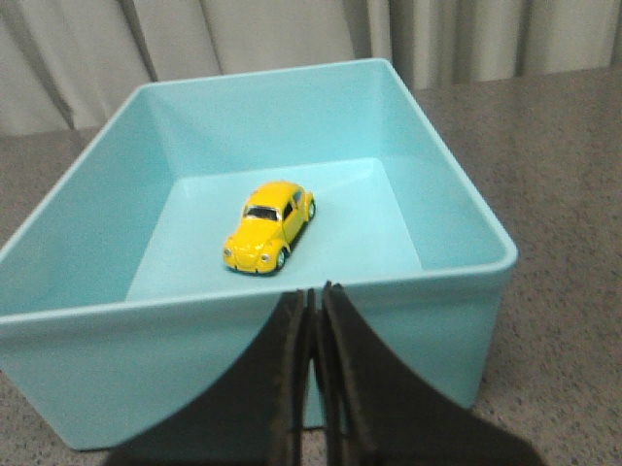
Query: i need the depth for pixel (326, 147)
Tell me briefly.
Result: Depth: 49.3 cm.
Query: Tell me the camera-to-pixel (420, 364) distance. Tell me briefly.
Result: The depth is 22.4 cm.
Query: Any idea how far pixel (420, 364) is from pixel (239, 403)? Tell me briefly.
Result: They're about 17.2 cm apart.
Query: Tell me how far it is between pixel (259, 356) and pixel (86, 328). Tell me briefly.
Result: Close to 14.2 cm.
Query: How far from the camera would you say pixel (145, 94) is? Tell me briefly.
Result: I'd say 45.5 cm.
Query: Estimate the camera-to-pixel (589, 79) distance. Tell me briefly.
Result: 64.0 cm or so.
